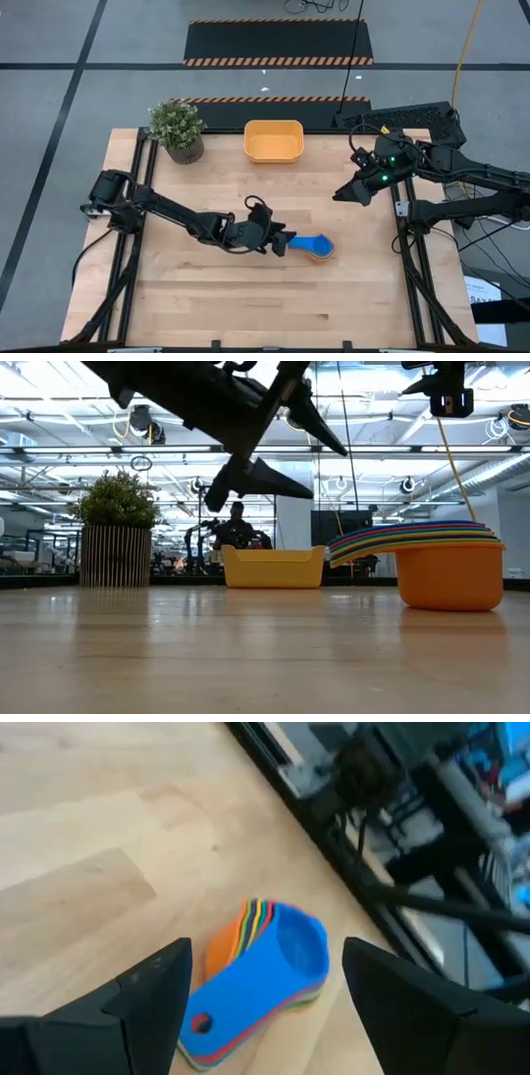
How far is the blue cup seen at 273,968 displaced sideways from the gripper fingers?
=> 9 millimetres to the right
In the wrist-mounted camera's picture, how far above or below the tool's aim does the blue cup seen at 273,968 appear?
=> 48 millimetres down
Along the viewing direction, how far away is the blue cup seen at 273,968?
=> Approximately 192 millimetres
